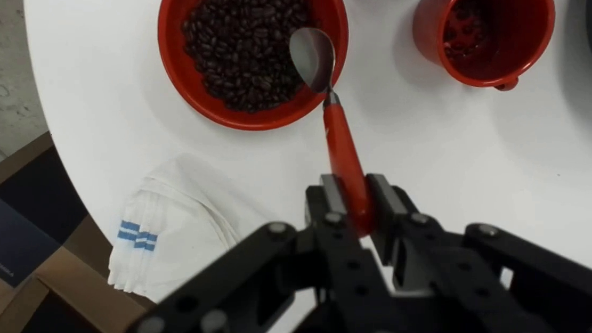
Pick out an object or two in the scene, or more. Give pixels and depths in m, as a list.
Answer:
- bowl (252, 120): 0.363 m

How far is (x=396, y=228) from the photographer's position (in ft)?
0.418

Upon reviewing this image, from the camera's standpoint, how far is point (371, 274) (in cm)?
9.7

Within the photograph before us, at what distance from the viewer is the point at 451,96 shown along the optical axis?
41.6 centimetres

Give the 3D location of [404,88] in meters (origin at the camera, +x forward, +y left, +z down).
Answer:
(0.409, -0.112, -0.081)

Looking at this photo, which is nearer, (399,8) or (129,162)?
(399,8)

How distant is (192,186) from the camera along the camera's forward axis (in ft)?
1.386

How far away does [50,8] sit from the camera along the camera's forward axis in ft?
1.185

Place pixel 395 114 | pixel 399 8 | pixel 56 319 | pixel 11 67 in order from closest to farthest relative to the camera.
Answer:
1. pixel 399 8
2. pixel 395 114
3. pixel 56 319
4. pixel 11 67

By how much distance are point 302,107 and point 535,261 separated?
10.50 inches

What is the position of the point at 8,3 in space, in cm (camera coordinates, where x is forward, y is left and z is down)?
(99.2, 76.0, -43.0)

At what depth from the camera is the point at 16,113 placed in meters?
1.125

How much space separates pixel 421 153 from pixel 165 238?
305 millimetres

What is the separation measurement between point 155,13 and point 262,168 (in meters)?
0.193

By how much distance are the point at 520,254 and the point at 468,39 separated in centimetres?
31.6

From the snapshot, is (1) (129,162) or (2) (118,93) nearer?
(2) (118,93)

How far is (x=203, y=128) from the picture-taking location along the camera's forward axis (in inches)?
16.39

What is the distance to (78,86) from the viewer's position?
1.286ft
